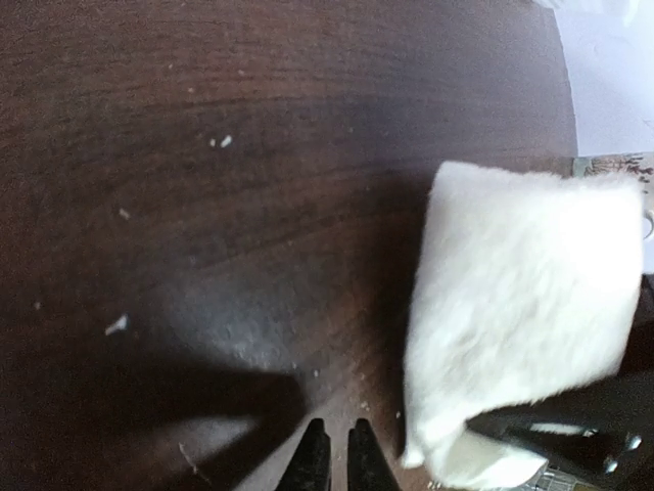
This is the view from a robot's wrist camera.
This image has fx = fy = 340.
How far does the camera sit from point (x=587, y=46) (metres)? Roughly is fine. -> 0.40 m
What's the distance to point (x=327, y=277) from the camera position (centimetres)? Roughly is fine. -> 10 cm
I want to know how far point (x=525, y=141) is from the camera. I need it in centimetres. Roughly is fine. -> 23 cm
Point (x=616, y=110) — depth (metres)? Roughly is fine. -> 0.41 m
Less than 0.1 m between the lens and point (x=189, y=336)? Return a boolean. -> true
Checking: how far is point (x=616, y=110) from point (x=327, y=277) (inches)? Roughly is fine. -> 24 in
